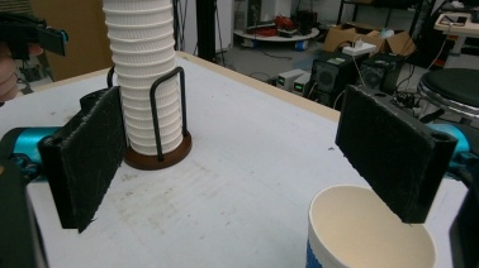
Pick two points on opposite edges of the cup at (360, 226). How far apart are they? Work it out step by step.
Actual span: about 7.9 cm
Edge pixels: (308, 226), (423, 226)
Span in pixels = 423 - 308 = 115 px
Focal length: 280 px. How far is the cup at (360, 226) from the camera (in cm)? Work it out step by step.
Depth = focal length * actual span / span in pixels = 280 * 7.9 / 115 = 19.2 cm
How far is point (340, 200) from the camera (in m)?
0.219
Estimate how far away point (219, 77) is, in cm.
65.2
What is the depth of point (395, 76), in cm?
166.3
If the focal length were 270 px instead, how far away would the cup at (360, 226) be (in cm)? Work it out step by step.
Depth = focal length * actual span / span in pixels = 270 * 7.9 / 115 = 18.5 cm
